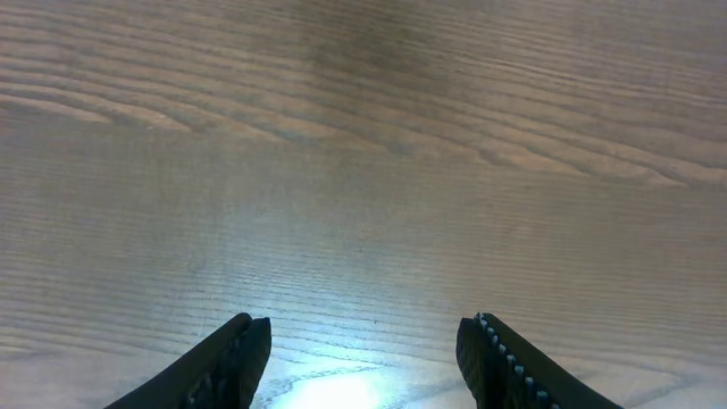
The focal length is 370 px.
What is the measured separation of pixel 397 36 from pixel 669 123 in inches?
10.65

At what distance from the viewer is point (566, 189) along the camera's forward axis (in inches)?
13.08

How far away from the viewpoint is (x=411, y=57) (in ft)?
1.040

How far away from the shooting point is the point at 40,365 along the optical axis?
28.3 cm

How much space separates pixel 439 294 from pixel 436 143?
0.130 m

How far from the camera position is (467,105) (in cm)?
32.2

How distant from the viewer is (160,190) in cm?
29.3

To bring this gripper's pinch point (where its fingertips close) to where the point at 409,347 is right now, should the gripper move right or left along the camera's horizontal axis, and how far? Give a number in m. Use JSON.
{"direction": "right", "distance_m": 0.038}

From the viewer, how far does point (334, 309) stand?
12.14 inches

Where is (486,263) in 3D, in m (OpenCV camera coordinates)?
(0.106, 0.051, 0.323)

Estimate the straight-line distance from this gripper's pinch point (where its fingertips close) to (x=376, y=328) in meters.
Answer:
0.229

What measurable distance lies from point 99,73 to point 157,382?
31.8cm

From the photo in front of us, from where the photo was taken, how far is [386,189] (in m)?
0.314

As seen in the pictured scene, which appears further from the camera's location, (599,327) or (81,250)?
(599,327)

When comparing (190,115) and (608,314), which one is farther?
(608,314)

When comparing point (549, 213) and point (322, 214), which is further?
point (549, 213)

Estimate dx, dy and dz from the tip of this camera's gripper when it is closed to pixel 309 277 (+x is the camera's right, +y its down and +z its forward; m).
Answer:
(-0.046, 0.027, 0.211)

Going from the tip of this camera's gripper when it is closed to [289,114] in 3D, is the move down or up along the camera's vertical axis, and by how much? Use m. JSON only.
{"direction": "up", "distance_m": 0.109}

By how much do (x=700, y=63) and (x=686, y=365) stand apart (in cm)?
28.7

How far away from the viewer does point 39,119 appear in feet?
0.930

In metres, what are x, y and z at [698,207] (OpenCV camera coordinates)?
(0.316, 0.002, 0.347)

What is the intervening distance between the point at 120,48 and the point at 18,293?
20.6 cm

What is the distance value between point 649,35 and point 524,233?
0.734ft

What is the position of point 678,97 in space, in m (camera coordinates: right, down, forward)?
(0.296, -0.102, 0.346)

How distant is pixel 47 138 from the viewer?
0.284 m
